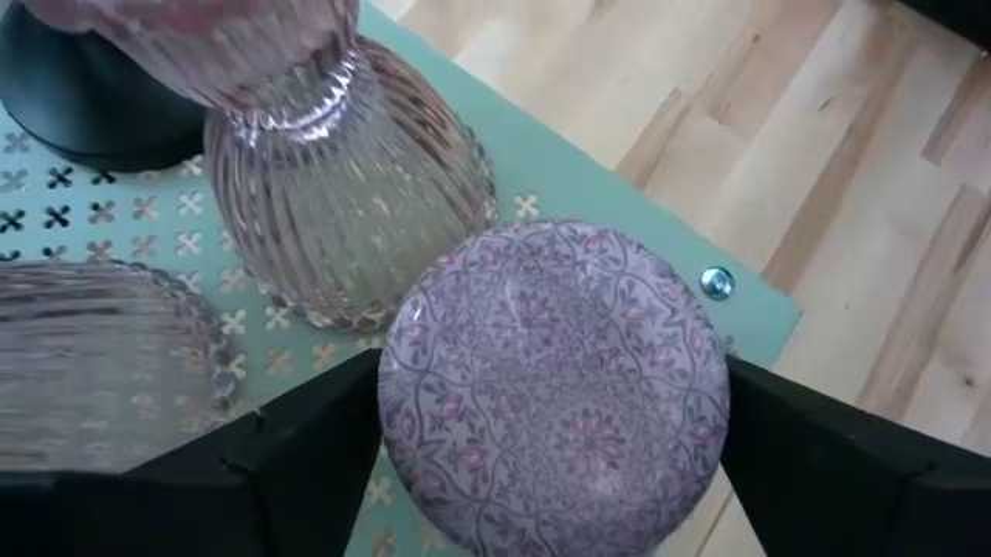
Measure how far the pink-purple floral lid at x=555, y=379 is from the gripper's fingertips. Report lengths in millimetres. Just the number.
26
